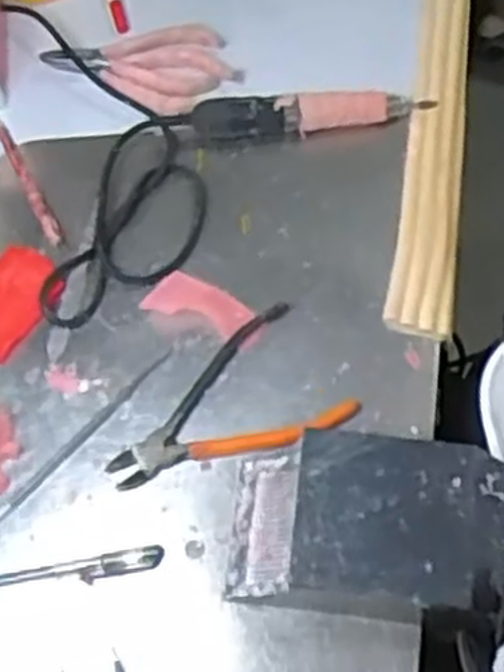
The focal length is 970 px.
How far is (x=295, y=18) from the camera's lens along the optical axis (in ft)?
2.399

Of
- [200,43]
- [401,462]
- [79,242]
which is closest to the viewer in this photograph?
[401,462]

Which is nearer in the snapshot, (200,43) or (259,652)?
(259,652)

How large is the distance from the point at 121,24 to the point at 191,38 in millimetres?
62

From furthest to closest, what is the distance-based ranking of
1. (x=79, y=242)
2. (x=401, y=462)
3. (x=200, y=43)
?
(x=200, y=43), (x=79, y=242), (x=401, y=462)

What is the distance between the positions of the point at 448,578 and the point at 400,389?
14.9cm

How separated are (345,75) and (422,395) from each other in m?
0.264

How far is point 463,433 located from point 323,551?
0.670ft

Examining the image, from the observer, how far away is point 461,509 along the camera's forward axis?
496 millimetres

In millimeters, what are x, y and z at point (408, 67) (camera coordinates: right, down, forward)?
(118, -204, 730)

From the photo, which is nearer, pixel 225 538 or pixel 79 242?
pixel 225 538

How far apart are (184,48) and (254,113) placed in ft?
0.293

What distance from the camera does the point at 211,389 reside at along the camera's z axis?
613mm

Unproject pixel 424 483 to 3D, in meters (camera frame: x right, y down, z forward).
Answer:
(0.088, 0.075, 0.500)

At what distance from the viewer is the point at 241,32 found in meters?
0.726

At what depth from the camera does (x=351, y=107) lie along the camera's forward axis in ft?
2.203

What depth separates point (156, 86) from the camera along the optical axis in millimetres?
693

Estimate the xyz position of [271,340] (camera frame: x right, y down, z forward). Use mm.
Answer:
(12, 2, 620)

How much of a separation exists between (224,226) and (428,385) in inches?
6.81

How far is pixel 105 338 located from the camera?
2.064 feet

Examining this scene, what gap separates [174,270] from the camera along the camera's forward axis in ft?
2.097

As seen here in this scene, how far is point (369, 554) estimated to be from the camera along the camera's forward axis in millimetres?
488
